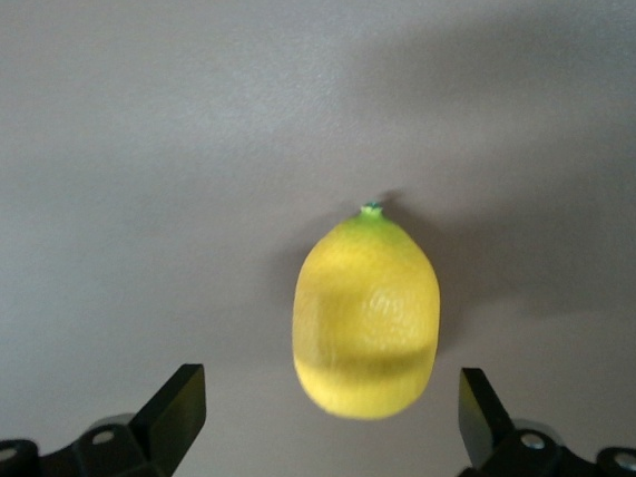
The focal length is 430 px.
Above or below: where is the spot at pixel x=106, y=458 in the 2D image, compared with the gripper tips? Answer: below
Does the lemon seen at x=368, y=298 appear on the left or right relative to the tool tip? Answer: right
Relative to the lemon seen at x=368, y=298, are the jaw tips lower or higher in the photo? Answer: lower
